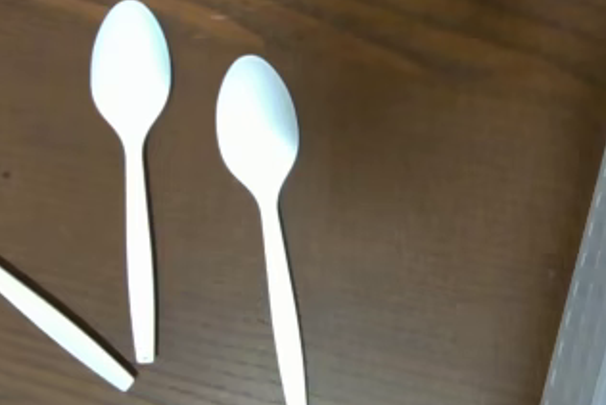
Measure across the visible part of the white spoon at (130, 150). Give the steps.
Real span ≈ 15.1 cm
Edges: (130, 0), (130, 325)
Apparent span = 325 - 0 = 325 px
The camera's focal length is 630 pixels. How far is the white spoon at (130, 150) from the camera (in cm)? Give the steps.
Depth = focal length · real span / apparent span = 630 · 15.1 / 325 = 29.3 cm
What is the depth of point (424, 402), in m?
0.289
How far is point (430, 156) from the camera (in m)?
0.287
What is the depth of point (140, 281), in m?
0.290
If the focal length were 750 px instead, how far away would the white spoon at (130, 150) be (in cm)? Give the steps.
Depth = focal length · real span / apparent span = 750 · 15.1 / 325 = 34.8 cm
